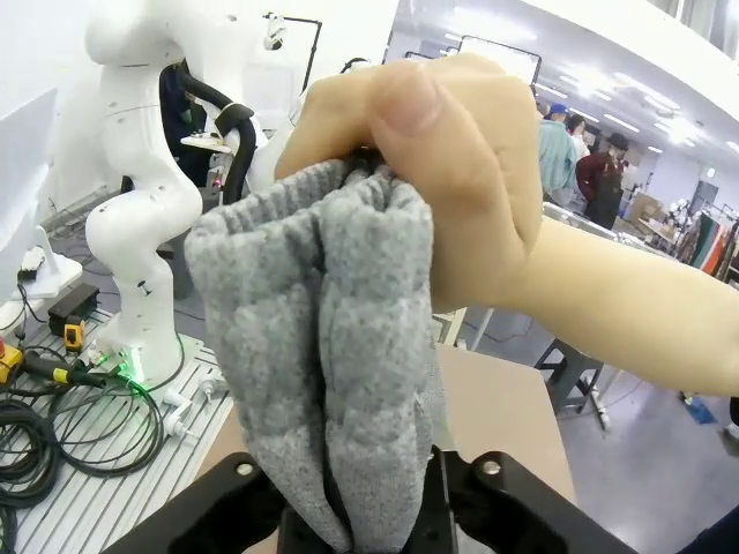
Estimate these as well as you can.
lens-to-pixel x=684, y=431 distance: 2.23 meters
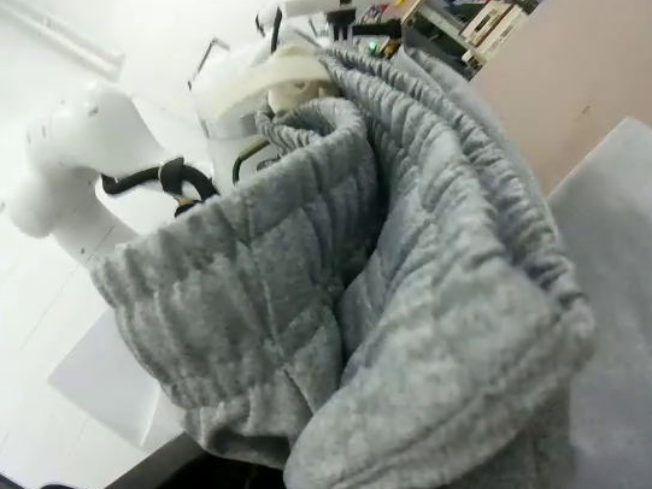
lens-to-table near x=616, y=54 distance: 0.33 meters
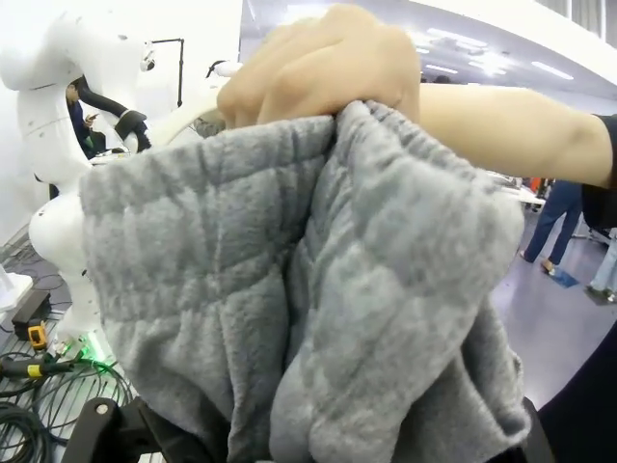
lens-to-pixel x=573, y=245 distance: 3.57 meters
